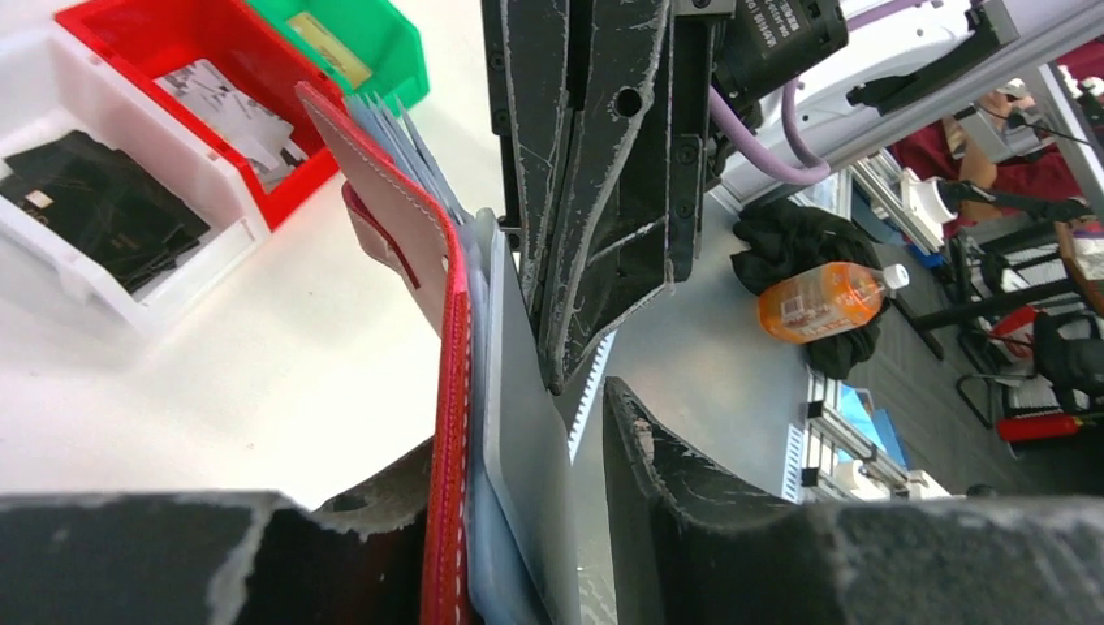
Considering only the image's vertical axis, the way the green bin at [366, 25] lies from the orange bottle at [818, 305] is up.
Horizontal move in the image needed to bring the green bin at [366, 25] to the orange bottle at [818, 305]: right.
